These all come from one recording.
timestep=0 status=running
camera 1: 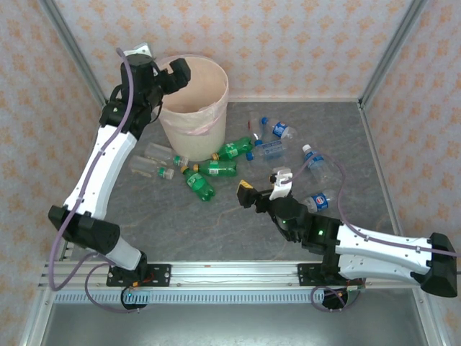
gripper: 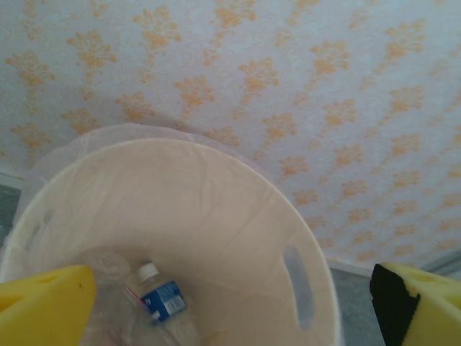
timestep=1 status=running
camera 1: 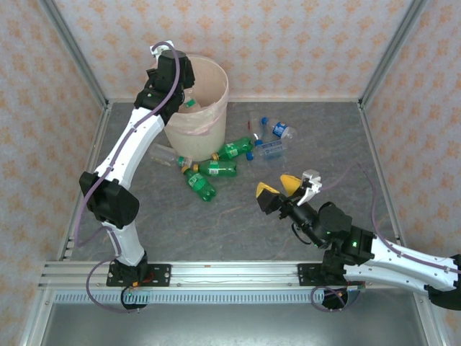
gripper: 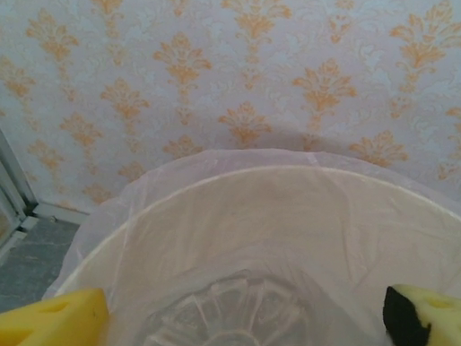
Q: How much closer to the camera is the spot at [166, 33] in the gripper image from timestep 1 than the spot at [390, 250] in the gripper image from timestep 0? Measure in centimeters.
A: 38.4
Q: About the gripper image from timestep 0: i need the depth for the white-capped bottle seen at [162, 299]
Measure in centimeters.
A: 41.4
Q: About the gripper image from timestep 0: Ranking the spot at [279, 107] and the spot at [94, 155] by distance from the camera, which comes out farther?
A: spot at [279, 107]
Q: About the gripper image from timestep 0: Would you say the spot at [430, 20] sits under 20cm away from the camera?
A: No.
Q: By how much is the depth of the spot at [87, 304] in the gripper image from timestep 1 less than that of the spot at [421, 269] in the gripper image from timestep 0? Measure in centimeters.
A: 69.9
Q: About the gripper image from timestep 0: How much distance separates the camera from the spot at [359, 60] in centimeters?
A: 37.4
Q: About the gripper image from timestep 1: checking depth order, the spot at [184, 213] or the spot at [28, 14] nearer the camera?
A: spot at [184, 213]
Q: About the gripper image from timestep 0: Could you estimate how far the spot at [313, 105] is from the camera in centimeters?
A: 42.3
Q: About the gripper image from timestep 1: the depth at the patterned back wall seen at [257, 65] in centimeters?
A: 33.3
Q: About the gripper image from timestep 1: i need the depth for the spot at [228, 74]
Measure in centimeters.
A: 34.7
